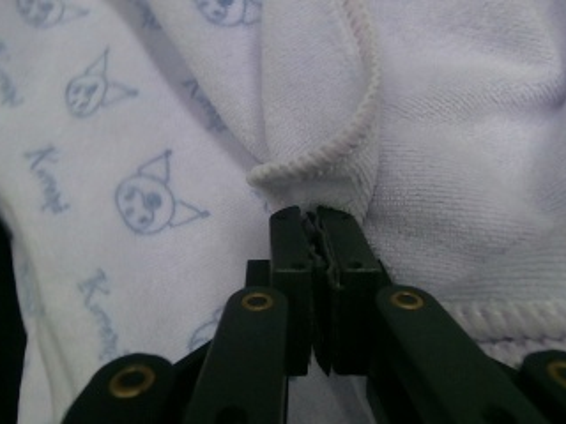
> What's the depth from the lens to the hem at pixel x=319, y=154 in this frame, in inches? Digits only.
4.1
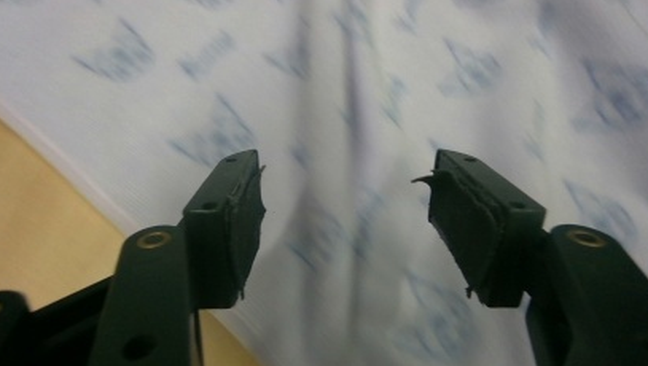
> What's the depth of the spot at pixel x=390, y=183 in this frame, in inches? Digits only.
6.2
